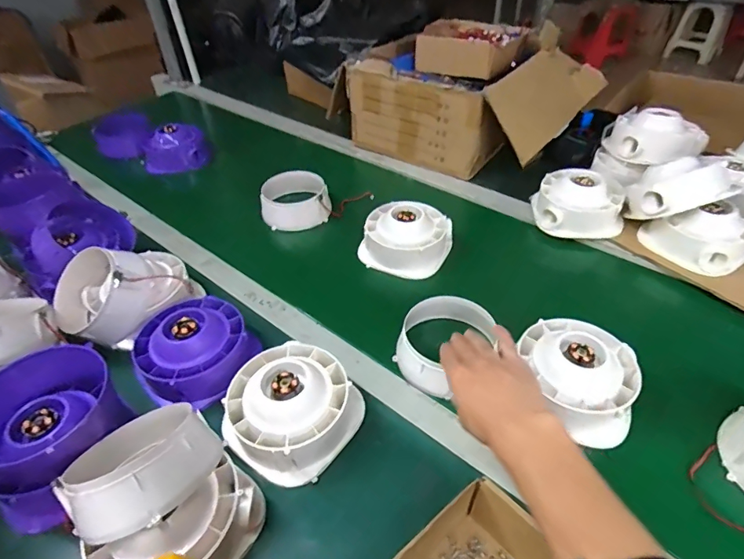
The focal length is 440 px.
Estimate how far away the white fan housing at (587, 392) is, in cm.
49.9
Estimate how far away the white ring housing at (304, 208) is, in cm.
80.5
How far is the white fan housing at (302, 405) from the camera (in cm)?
47.8
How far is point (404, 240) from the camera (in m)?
0.670
